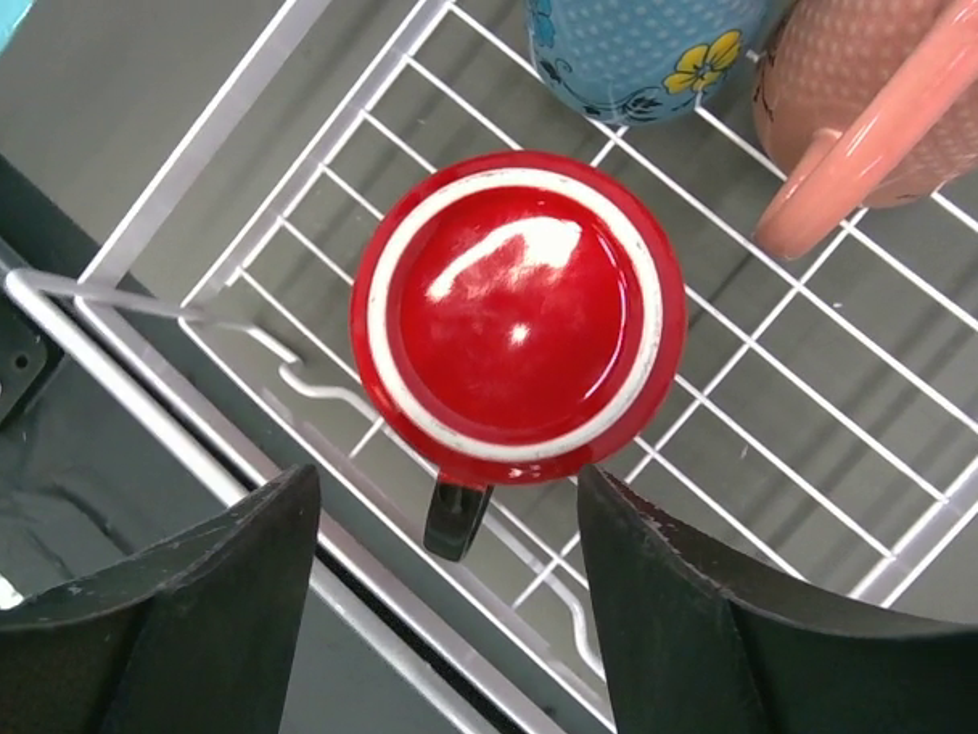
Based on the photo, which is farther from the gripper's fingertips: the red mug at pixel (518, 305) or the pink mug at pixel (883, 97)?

pink mug

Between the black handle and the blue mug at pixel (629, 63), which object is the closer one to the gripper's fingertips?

black handle

